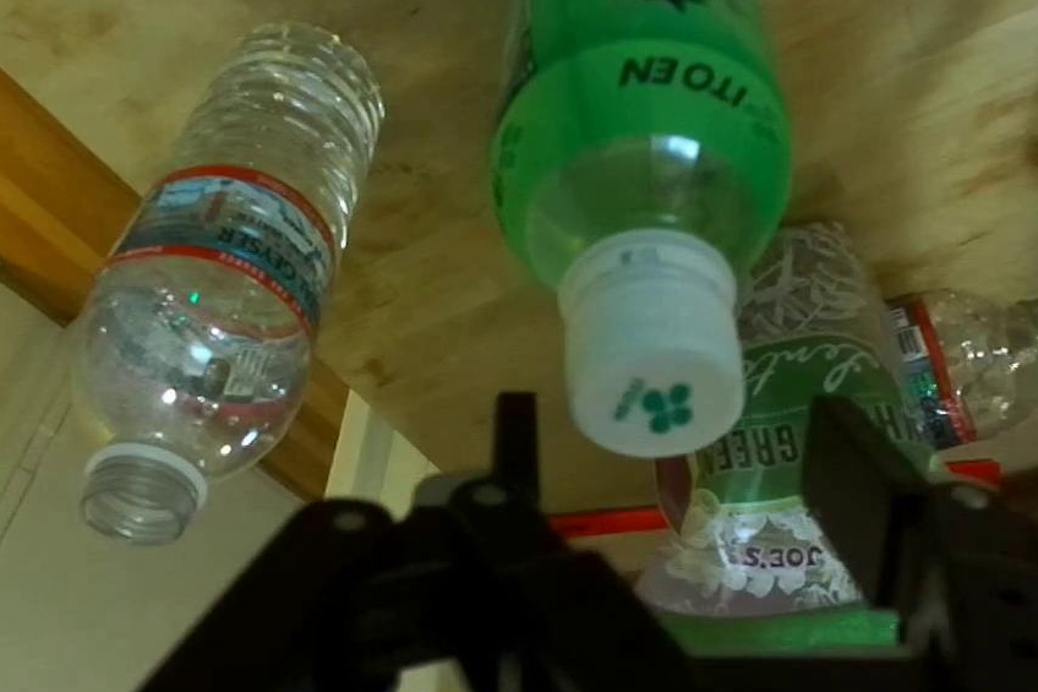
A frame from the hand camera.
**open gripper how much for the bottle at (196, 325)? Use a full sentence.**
For the bottle at (196, 325), the width is 5.6 cm.

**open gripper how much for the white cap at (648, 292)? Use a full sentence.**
For the white cap at (648, 292), the width is 2.8 cm.

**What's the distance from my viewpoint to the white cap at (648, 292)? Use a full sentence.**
The range from the camera to the white cap at (648, 292) is 14.5 cm.

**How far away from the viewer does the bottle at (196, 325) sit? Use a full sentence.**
The distance from the camera to the bottle at (196, 325) comes out to 23.0 cm.

